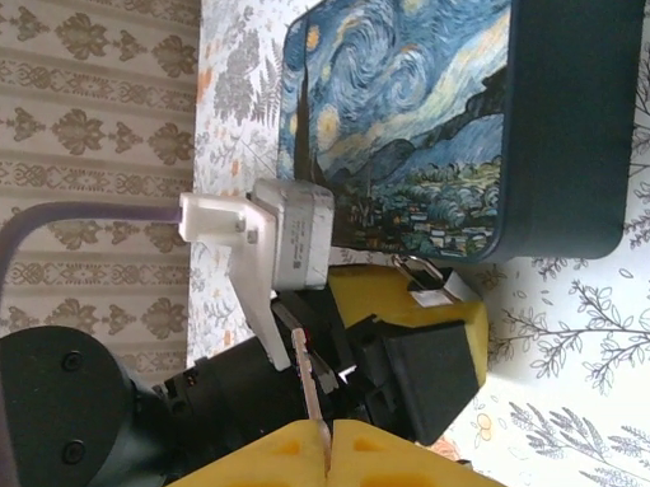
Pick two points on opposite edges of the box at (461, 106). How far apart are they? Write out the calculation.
Physical size ≈ 17.9 cm
Endpoints: (281, 106), (634, 106)
Size in the image = 634 - 281 = 353 px
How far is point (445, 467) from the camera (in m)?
0.071
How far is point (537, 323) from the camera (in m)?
0.230
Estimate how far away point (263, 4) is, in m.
0.524
